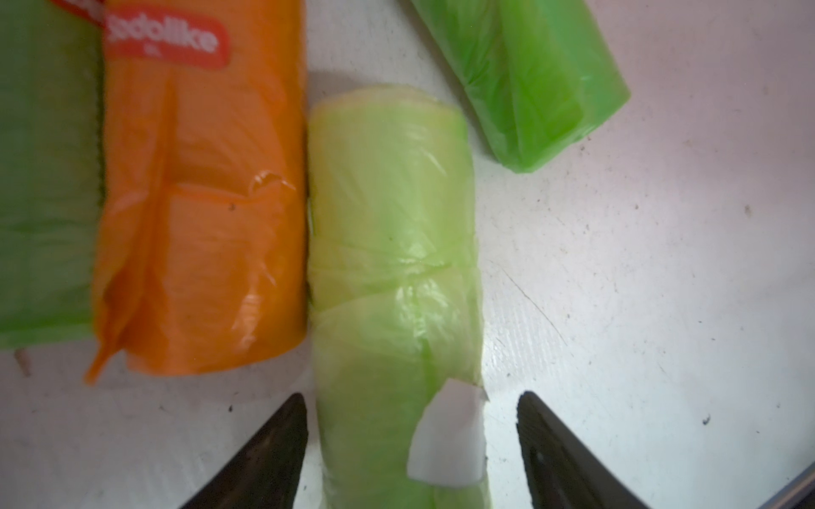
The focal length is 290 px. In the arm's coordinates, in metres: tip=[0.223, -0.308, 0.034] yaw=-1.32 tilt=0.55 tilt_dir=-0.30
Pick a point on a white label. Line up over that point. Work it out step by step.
White label: pixel (445, 437)
Spot straight below the gripper: (408, 411)
Error right in the picture ≈ 0.001 m
Error up in the picture ≈ 0.006 m (measured in the arm's xy plane; from this camera angle, the point appears below the landing spot)
Picture right, in the arm's axes = (cos(yaw), sin(yaw)) = (cos(-1.32), sin(-1.32)) = (0.248, -0.969)
Picture up, in the arm's axes = (-sin(yaw), cos(yaw)) = (0.969, 0.248)
Move = error right · picture right + error up · picture up = 0.001 · (0.248, -0.969) + 0.006 · (0.969, 0.248) = (0.006, 0.001) m
Goal = tip + move = (0.223, -0.308) + (0.006, 0.001) = (0.229, -0.307) m
Distance to move = √(0.006² + 0.001²) = 0.006 m
Lined up already (within 0.02 m)? 0.006 < 0.02, so yes
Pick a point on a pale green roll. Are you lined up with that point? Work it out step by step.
Pale green roll: pixel (388, 264)
Spot straight below the gripper: (408, 411)
Error right in the picture ≈ -0.013 m
Error up in the picture ≈ 0.048 m
Picture right, in the arm's axes = (cos(yaw), sin(yaw)) = (cos(-1.32), sin(-1.32)) = (0.248, -0.969)
Picture up, in the arm's axes = (-sin(yaw), cos(yaw)) = (0.969, 0.248)
Move = error right · picture right + error up · picture up = -0.013 · (0.248, -0.969) + 0.048 · (0.969, 0.248) = (0.043, 0.025) m
Goal = tip + move = (0.223, -0.308) + (0.043, 0.025) = (0.266, -0.283) m
Distance to move = √(0.043² + 0.025²) = 0.050 m
Lined up (within 0.02 m)? 0.050 ≥ 0.02, so no
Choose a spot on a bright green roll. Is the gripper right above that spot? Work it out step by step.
Bright green roll: pixel (542, 80)
Spot straight below the gripper: (408, 411)
Error right in the picture ≈ 0.035 m
Error up in the picture ≈ 0.097 m
Picture right, in the arm's axes = (cos(yaw), sin(yaw)) = (cos(-1.32), sin(-1.32)) = (0.248, -0.969)
Picture up, in the arm's axes = (-sin(yaw), cos(yaw)) = (0.969, 0.248)
Move = error right · picture right + error up · picture up = 0.035 · (0.248, -0.969) + 0.097 · (0.969, 0.248) = (0.103, -0.010) m
Goal = tip + move = (0.223, -0.308) + (0.103, -0.010) = (0.326, -0.318) m
Distance to move = √(0.103² + (-0.010)²) = 0.103 m
Lined up (within 0.02 m)? 0.103 ≥ 0.02, so no
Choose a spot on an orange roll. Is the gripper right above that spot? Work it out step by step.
Orange roll: pixel (198, 221)
Spot straight below the gripper: (408, 411)
Error right in the picture ≈ -0.054 m
Error up in the picture ≈ 0.057 m
Picture right, in the arm's axes = (cos(yaw), sin(yaw)) = (cos(-1.32), sin(-1.32)) = (0.248, -0.969)
Picture up, in the arm's axes = (-sin(yaw), cos(yaw)) = (0.969, 0.248)
Move = error right · picture right + error up · picture up = -0.054 · (0.248, -0.969) + 0.057 · (0.969, 0.248) = (0.042, 0.066) m
Goal = tip + move = (0.223, -0.308) + (0.042, 0.066) = (0.265, -0.242) m
Distance to move = √(0.042² + 0.066²) = 0.078 m
Lined up (within 0.02 m)? 0.078 ≥ 0.02, so no
